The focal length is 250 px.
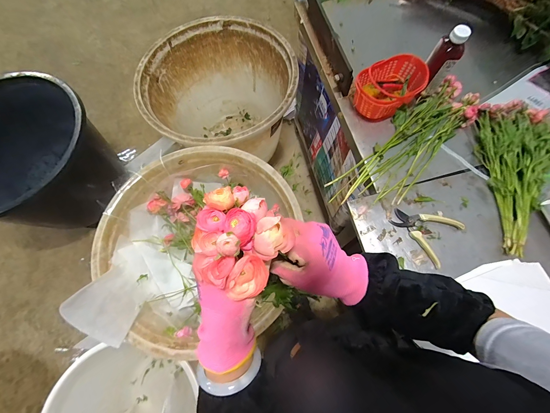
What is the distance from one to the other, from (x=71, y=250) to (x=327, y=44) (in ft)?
5.676

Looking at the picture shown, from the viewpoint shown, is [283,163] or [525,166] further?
[283,163]

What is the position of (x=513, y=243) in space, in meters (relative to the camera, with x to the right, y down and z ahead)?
(0.588, 0.092, 0.621)

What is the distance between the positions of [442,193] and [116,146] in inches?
75.85

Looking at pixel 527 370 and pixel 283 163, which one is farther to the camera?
pixel 283 163

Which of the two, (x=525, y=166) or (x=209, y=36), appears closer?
(x=525, y=166)

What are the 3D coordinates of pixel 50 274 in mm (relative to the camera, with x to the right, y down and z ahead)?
(-1283, 391, 1443)

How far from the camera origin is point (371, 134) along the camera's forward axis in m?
0.770

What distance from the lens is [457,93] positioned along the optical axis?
31.62 inches

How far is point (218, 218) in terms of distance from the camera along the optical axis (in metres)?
0.233

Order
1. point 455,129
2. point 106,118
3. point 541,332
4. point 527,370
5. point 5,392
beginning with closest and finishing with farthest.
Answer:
point 527,370
point 541,332
point 455,129
point 5,392
point 106,118

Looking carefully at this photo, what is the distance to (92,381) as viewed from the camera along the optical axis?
1087 millimetres

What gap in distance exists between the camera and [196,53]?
1417mm

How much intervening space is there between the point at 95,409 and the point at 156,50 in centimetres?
165.4

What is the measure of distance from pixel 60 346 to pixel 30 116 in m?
1.235

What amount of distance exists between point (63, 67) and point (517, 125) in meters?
2.976

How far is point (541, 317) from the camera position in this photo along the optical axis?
58.6 cm

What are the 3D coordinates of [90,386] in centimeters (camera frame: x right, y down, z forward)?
(-78.6, 76.7, 107.6)

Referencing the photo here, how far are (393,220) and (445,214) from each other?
13.6cm

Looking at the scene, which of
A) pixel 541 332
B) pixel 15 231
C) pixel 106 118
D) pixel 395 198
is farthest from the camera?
pixel 106 118

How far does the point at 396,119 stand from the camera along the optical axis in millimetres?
777

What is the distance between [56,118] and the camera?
140.3cm

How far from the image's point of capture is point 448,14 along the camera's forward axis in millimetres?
1005
